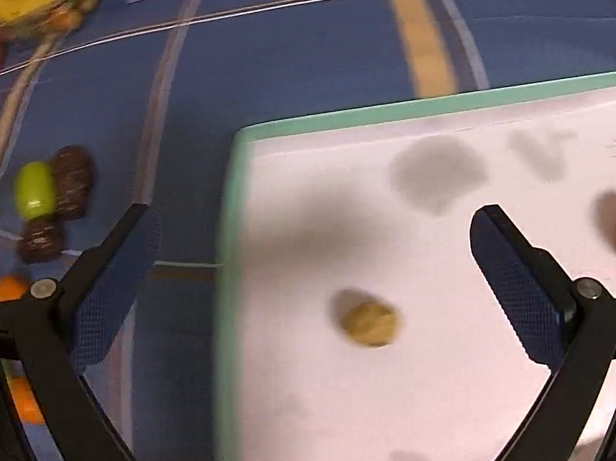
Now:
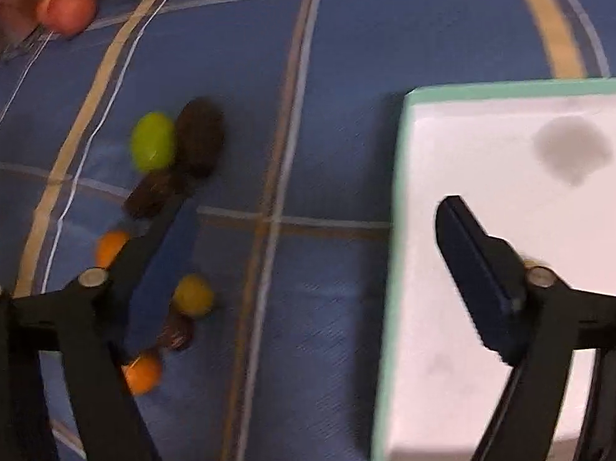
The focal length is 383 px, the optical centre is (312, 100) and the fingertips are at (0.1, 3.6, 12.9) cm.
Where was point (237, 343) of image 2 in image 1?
[113, 382]
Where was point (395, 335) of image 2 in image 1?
[230, 378]
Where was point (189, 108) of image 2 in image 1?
[58, 157]
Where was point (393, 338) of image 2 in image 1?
[228, 381]
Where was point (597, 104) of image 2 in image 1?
[468, 120]
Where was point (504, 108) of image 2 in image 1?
[353, 136]
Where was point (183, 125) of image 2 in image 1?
[54, 174]
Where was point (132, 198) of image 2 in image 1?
[22, 244]
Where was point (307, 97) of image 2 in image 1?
[165, 138]
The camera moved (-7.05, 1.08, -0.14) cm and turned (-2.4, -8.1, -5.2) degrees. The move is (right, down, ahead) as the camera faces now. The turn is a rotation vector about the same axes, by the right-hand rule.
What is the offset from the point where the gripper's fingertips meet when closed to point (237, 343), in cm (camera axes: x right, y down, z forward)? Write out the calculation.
Match in image 1: (113, 382)
Lens distortion: too large to triangulate
Estimated depth ~ 19.1 cm
Right of the camera ~ -4.5 cm
Down from the camera ~ 14.4 cm
From the fingertips = (right, down, depth) - fingertips = (-4.5, 14.4, 19.1) - (0.1, 3.6, 12.9) = (-4.6, 10.8, 6.2) cm
Between the fingers? no
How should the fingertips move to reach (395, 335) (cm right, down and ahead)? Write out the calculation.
Match in image 1: (230, 378)
Lens distortion: too large to triangulate
Estimated depth ~ 15.7 cm
Right of the camera ~ 4.0 cm
Down from the camera ~ 11.4 cm
From the fingertips = (right, down, depth) - fingertips = (4.0, 11.4, 15.7) - (0.1, 3.6, 12.9) = (3.9, 7.8, 2.8) cm
Between the fingers? no
